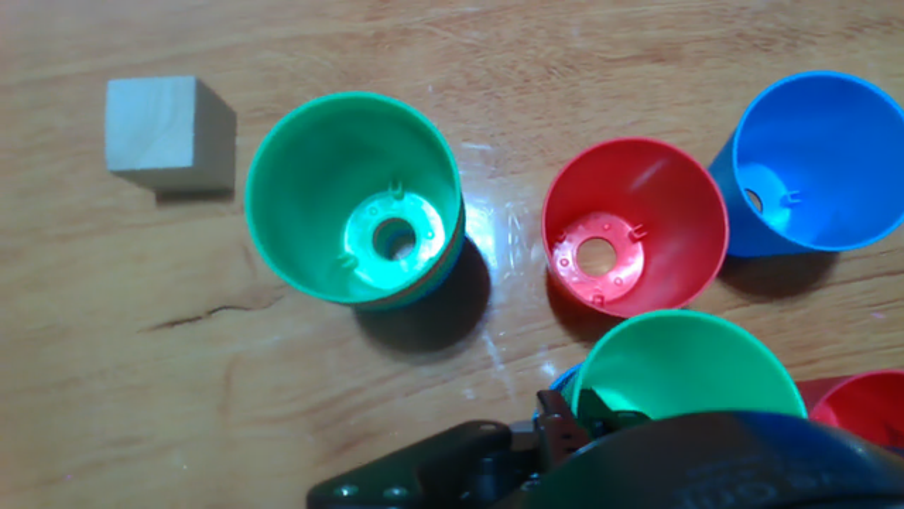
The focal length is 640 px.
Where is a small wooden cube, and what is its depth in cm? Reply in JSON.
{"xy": [171, 119], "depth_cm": 32.7}
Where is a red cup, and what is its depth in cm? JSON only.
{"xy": [636, 197], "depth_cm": 32.7}
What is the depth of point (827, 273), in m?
0.349
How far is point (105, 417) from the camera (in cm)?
35.9
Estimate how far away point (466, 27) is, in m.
0.379
